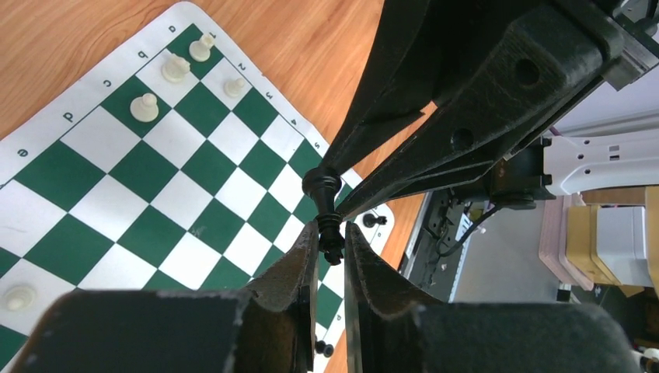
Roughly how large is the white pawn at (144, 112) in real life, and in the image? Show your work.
True span ≈ 2.0 cm
Edges: (142, 96), (146, 122)
Span in pixels = √((146 − 142)² + (122 − 96)²) = 26 px
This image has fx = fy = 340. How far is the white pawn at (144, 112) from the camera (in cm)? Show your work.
Depth = focal length × true span / span in pixels = 340 × 2.0 / 26 = 26.2 cm
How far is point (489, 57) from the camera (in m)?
0.10
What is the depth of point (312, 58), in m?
0.38
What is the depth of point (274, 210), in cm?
33.6
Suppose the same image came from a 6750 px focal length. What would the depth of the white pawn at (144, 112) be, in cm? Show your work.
Depth = focal length × true span / span in pixels = 6750 × 2.0 / 26 = 519.2 cm
